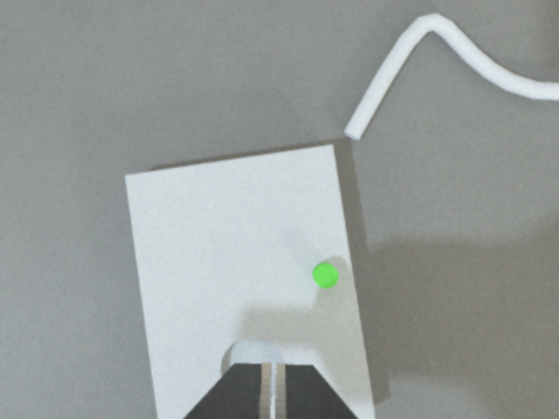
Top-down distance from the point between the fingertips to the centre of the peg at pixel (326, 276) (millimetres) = 28
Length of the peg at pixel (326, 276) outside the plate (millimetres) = 6
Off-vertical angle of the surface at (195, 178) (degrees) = 90
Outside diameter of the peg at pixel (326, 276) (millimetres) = 7
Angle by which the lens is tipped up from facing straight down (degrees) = 1
